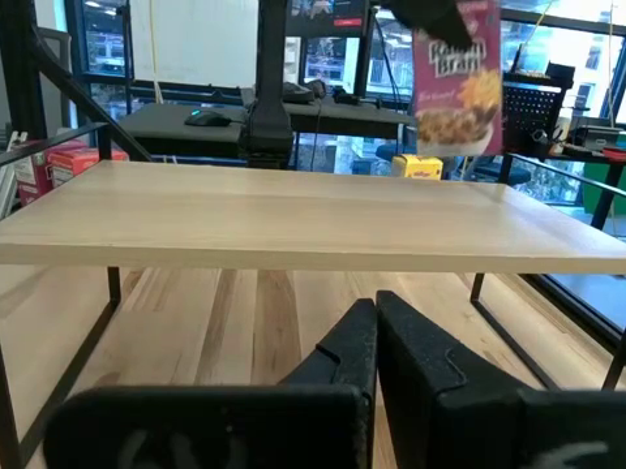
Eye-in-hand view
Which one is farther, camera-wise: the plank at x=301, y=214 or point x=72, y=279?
Point x=72, y=279.
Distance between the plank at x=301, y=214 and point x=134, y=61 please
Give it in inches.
125.0in.
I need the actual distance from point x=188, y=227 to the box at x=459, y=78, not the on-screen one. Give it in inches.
9.5in.
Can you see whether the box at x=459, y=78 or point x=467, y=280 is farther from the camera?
Point x=467, y=280.
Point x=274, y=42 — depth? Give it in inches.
26.2in.
